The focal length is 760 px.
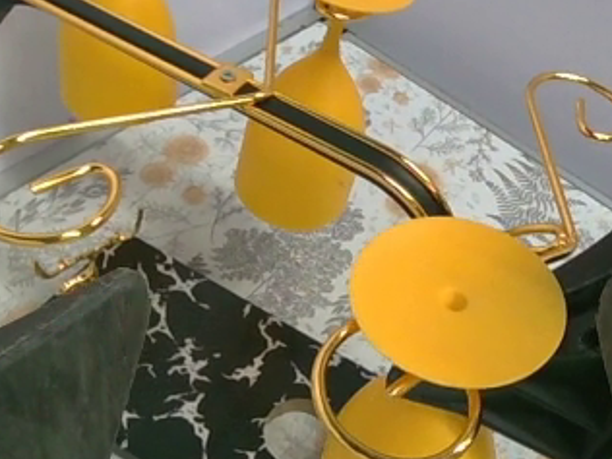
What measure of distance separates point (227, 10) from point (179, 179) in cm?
21.2

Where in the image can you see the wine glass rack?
[206, 70]

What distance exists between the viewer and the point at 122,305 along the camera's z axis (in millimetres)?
144

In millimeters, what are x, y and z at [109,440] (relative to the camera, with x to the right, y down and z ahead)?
(-34, 37, 139)

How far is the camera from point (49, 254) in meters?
0.61

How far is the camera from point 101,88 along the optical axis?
0.52 meters

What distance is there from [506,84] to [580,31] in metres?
0.11

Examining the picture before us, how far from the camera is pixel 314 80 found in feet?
1.46

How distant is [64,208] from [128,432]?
0.710ft

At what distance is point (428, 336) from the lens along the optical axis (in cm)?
24.0

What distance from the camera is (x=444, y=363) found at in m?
0.23

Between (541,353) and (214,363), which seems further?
(214,363)

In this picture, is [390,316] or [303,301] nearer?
[390,316]

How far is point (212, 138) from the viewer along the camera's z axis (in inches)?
28.10

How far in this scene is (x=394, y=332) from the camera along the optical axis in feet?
0.79

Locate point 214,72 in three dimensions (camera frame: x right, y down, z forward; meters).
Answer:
(-0.040, -0.070, 0.336)

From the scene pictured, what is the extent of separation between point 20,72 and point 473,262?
0.47m

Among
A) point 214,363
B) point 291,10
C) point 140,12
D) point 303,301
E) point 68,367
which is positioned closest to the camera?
point 68,367
